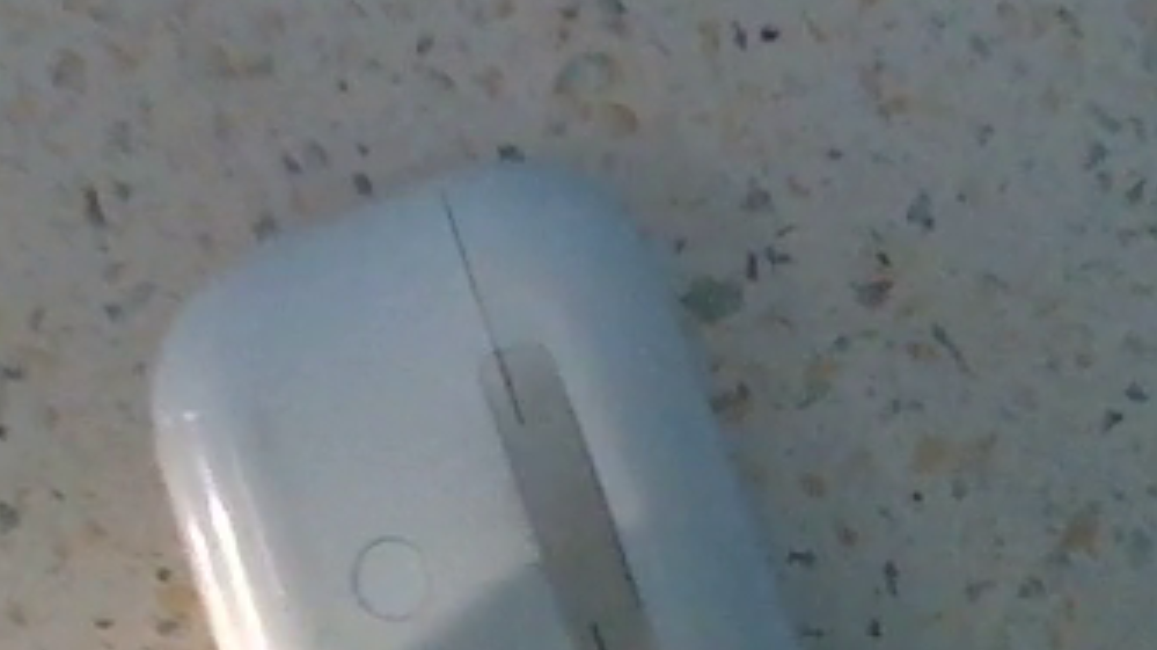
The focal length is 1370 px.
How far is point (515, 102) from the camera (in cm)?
12.8
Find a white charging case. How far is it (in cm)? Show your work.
Location: (467, 519)
Edge pixels: (220, 647), (734, 475)
Span in pixels = sqrt((734 - 220)^2 + (647 - 475)^2) = 542 px
Real span: about 4.2 cm
Depth = focal length * real span / span in pixels = 1370 * 4.2 / 542 = 10.6 cm
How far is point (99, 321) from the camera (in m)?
0.13
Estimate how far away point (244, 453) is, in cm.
10.7
